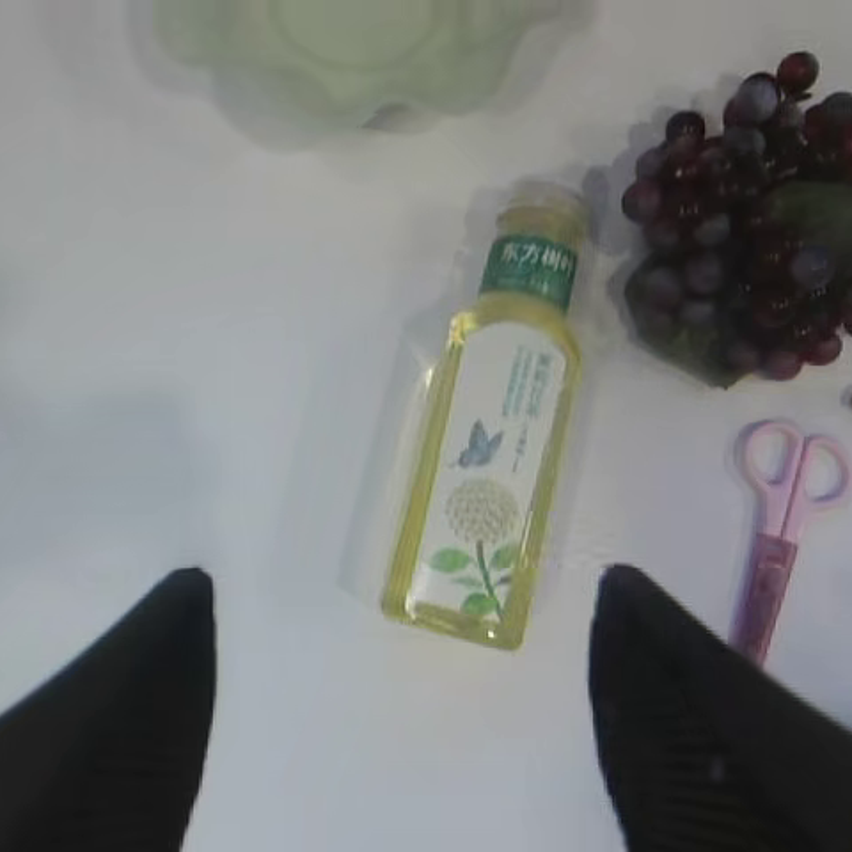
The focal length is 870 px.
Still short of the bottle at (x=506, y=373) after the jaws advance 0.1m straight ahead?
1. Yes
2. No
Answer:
1.
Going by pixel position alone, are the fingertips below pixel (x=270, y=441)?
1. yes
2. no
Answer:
1.
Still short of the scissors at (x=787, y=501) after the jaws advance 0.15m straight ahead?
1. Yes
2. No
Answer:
1.
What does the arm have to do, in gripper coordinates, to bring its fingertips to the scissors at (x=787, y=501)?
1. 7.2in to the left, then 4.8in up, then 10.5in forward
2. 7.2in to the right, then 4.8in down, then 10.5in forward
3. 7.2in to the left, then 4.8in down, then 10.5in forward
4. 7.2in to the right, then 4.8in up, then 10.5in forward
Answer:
2.
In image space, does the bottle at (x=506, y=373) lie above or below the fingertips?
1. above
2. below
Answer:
1.
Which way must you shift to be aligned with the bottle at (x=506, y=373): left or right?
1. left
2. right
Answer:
2.
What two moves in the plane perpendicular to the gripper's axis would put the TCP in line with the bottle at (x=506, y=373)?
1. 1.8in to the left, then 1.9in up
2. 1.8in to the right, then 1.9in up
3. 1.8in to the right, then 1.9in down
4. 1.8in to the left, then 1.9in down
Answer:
3.
